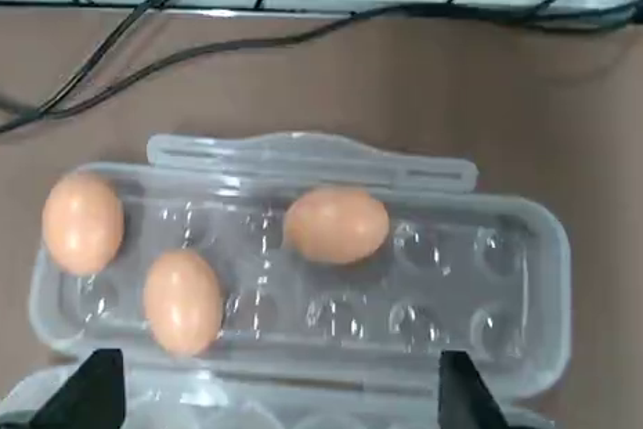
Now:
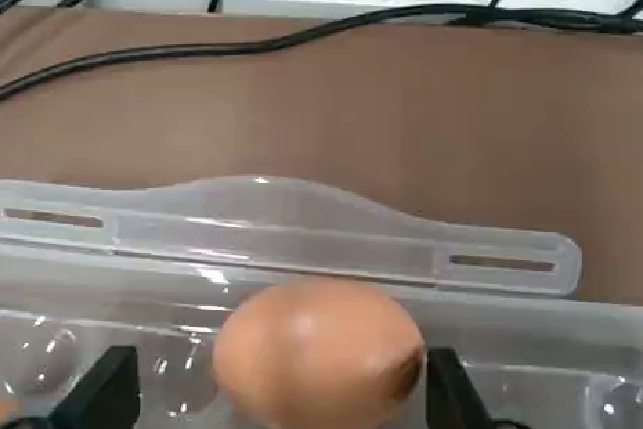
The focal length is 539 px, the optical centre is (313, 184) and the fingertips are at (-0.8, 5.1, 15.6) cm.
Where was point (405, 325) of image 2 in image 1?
[376, 212]
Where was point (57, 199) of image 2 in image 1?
[188, 144]
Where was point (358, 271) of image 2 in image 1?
[356, 179]
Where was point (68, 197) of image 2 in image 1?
[194, 142]
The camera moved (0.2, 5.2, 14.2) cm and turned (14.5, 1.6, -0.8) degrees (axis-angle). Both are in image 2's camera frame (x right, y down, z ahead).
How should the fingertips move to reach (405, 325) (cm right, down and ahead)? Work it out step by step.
Same point in image 1: (376, 212)
Lens distortion: small
Corrected for the turn = (376, 212) rotated by (-14.5, -1.6, 0.8) degrees = (362, 354)
Disparity in x = 362 - 405 = -43 px
Pixels from centre = 362 - 313 = 49 px
Depth = (focal length · move right - pixels from centre · move ahead) / disparity = (539 · 0.2 - 49 · 14.2) / (-43) = (107.8 - 695.8) / (-43) = -588 / (-43) = 13.7 cm
Right of the camera = (x - centre x) · depth / focal length = (405 - 313) · 13.7 / 539 = 2.3 cm
Down from the camera = (y - centre y) · depth / focal length = (325 - 184) · 13.7 / 539 = 3.6 cm
Offset = (right, down, depth) - fingertips = (2.3, 3.6, 13.7) - (-0.8, 5.1, 15.6) = (3.1, -1.5, -1.9) cm
Would closing now pinch that exact spot? maybe
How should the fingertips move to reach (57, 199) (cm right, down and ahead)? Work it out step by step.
Same point in image 1: (188, 144)
Lens distortion: small
Corrected for the turn = (188, 144) rotated by (-14.5, -1.6, 0.8) degrees = (170, 280)
Disparity in x = 170 - 57 = 113 px
Pixels from centre = 170 - 313 = -143 px
Depth = (focal length · move right - pixels from centre · move ahead) / disparity = (539 · 0.2 - (-143) · 14.2) / 113 = (107.8 - (-2030.6)) / 113 = 2138.4 / 113 = 18.9 cm
Right of the camera = (x - centre x) · depth / focal length = (57 - 313) · 18.9 / 539 = -9.0 cm
Down from the camera = (y - centre y) · depth / focal length = (199 - 184) · 18.9 / 539 = 0.5 cm
Offset = (right, down, depth) - fingertips = (-9.0, 0.5, 18.9) - (-0.8, 5.1, 15.6) = (-8.2, -4.6, 3.3) cm
Would closing now pinch that exact spot? no
